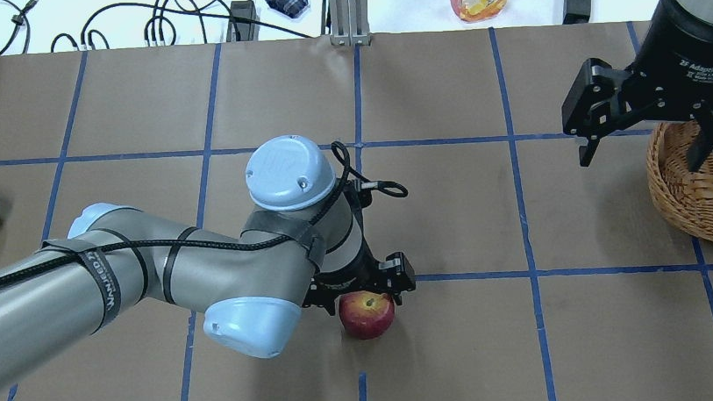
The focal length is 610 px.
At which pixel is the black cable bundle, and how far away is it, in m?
(235, 6), 1.209 m
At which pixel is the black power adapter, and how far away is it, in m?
(244, 21), 1.184 m
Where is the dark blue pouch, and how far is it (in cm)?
(291, 3), 120.4 cm
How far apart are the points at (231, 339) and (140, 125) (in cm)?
64.3
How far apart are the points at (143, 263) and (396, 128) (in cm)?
58.2
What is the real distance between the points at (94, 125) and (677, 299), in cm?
94.7
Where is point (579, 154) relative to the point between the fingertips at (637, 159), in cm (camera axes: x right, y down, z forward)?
-5.4, -0.3, -0.5
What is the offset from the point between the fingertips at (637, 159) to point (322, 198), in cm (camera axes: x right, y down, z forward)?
-28.1, 3.5, 0.2
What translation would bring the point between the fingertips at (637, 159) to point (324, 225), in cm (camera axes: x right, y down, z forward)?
-27.9, 5.8, 1.2
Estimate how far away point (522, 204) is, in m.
0.919
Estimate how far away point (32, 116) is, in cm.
104.5
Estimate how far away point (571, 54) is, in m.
1.036
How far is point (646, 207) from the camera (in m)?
0.908
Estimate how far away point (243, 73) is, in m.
1.052
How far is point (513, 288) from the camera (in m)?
0.865
